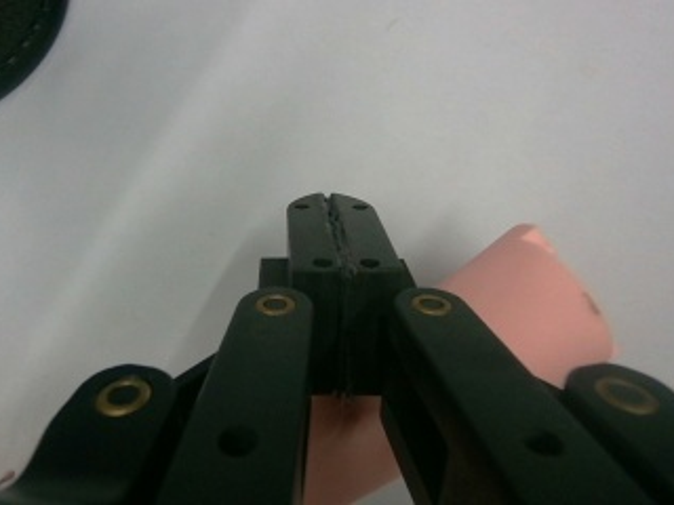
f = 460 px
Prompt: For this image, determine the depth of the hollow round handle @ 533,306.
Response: 9.1 centimetres

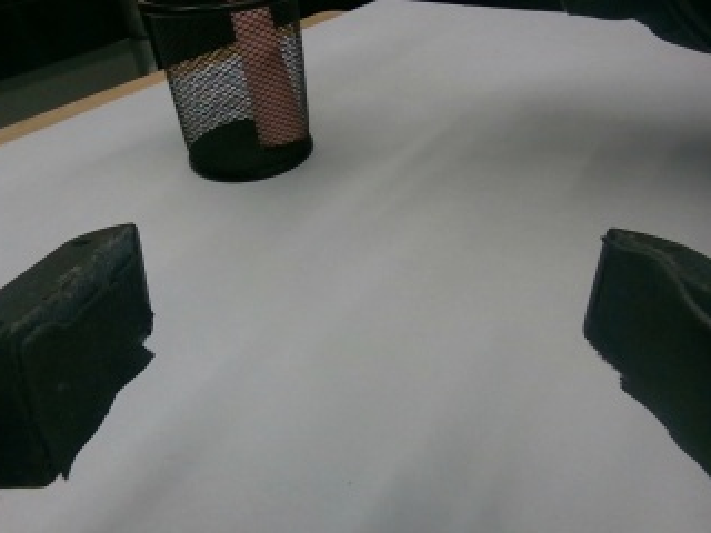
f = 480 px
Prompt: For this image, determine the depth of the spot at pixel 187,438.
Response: 16.0 centimetres

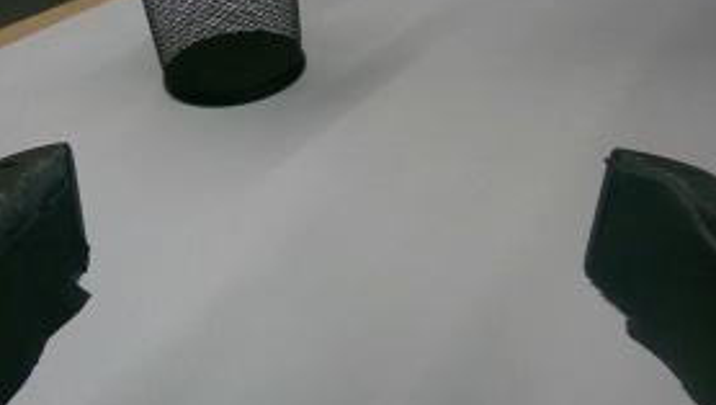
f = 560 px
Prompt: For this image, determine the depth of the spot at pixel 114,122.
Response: 28.7 centimetres

